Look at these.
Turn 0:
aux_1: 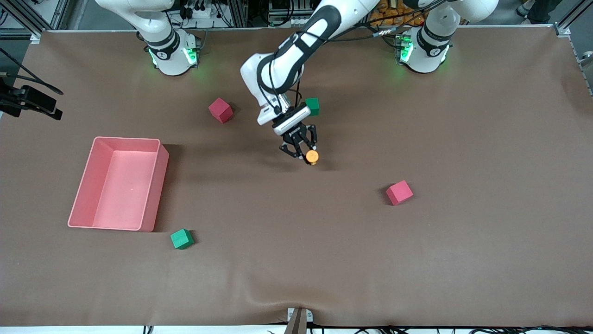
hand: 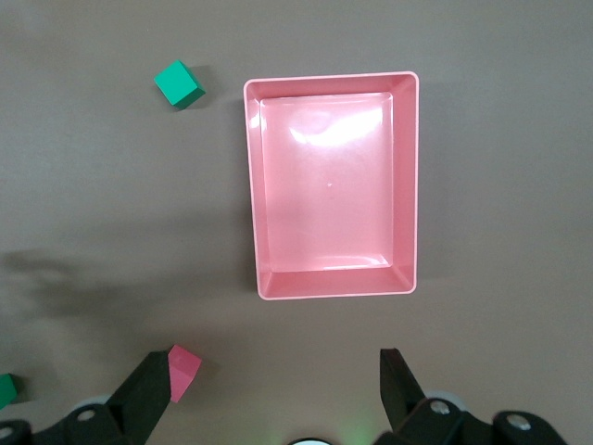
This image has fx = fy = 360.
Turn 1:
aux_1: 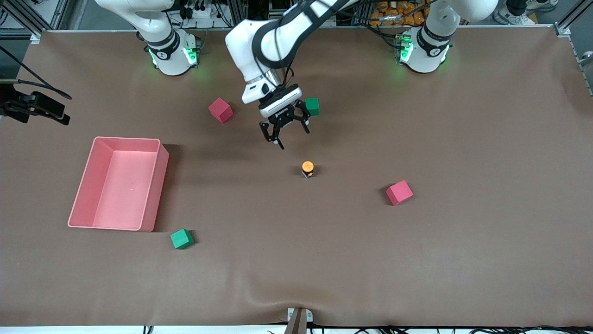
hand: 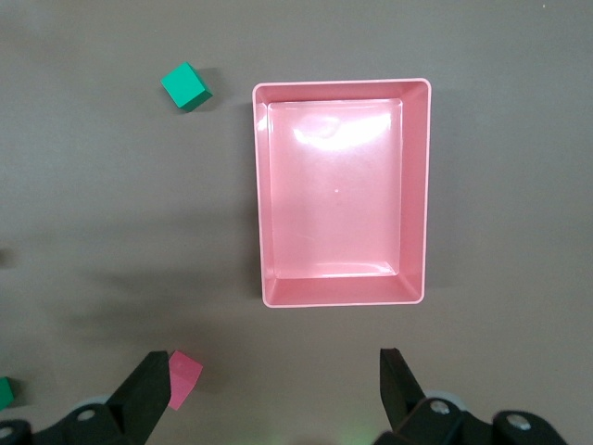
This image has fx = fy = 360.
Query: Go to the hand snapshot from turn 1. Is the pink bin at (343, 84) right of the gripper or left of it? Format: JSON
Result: {"answer": "right"}
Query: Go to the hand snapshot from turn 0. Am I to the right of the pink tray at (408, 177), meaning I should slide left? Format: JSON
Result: {"answer": false}
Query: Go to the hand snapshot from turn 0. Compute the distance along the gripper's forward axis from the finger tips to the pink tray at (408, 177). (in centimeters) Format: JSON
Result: {"answer_cm": 39.2}
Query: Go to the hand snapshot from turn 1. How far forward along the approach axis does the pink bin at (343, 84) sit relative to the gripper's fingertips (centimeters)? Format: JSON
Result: {"answer_cm": 35.4}
